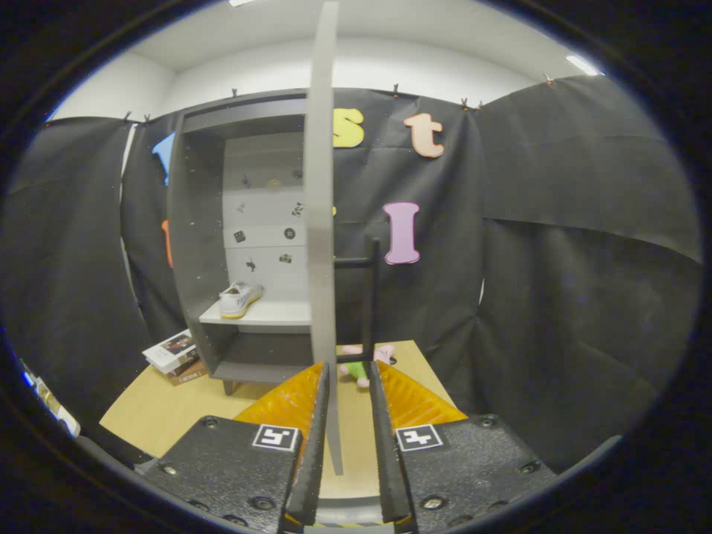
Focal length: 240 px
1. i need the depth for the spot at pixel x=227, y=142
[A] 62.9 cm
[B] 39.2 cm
[A] 62.9 cm
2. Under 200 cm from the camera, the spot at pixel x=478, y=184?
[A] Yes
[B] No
[A] Yes
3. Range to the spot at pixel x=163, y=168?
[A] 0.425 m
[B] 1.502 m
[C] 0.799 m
[C] 0.799 m
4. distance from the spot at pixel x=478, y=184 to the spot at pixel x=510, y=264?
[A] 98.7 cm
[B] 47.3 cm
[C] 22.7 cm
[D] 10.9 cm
[B] 47.3 cm
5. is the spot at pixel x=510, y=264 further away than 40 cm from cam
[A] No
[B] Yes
[B] Yes
